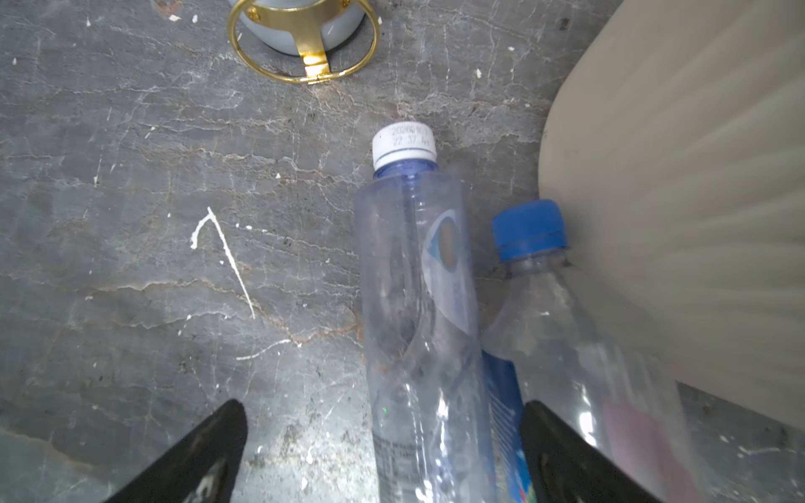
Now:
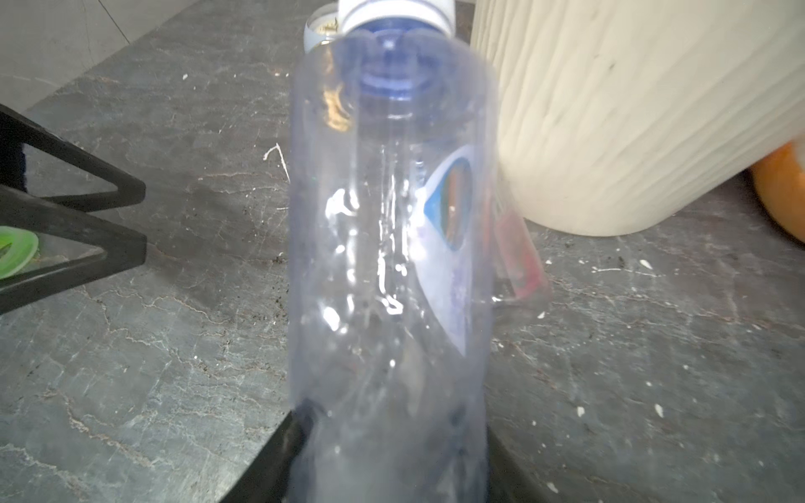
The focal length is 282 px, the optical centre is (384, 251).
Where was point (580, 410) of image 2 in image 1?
out of view
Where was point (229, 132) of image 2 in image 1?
[113, 182]
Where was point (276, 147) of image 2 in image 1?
[208, 219]
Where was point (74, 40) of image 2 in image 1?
out of view
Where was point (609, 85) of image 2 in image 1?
out of view
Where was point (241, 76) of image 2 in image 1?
[101, 25]
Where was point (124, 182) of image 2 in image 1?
moved
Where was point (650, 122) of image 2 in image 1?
out of view
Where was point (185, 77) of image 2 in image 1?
out of view
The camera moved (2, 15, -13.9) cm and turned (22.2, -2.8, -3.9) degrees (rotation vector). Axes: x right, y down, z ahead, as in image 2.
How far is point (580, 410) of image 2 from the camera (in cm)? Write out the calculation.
In image 1: out of view, so can't triangulate
Depth by eye ≈ 18.6 cm
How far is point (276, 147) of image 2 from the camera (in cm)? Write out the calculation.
In image 1: (208, 219)
Lens distortion: small
Corrected for the turn = (208, 219) rotated by (-22.2, 2.8, 3.9) degrees = (222, 318)
Parallax in y = 318 − 147 = 171 px
Pixels from centre = 318 − 251 = 67 px
Depth = (focal length × move down − pixels from centre × move ahead) / parallax = (282 × 15 − 67 × (-13.9)) / 171 = (4230 − (-931.3)) / 171 = 5161.3 / 171 = 30.2 cm
